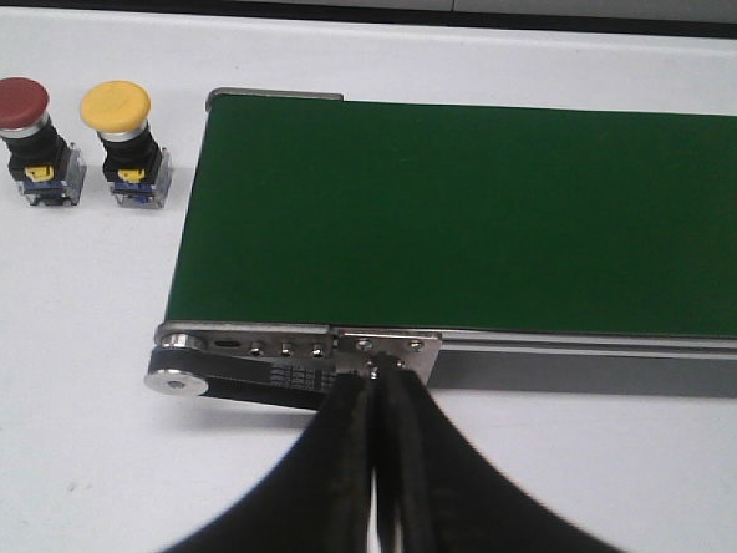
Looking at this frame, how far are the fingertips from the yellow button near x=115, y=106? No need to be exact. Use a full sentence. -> Measured at the fingertips, my distance to the yellow button near x=115, y=106 is 0.30 metres.
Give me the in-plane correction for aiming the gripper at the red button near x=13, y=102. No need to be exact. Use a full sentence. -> Along its own axes, the gripper should go toward the red button near x=13, y=102 by 0.19 metres to the left and 0.04 metres up.
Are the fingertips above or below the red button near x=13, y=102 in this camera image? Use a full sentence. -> The fingertips appear below the red button near x=13, y=102 in the camera image.
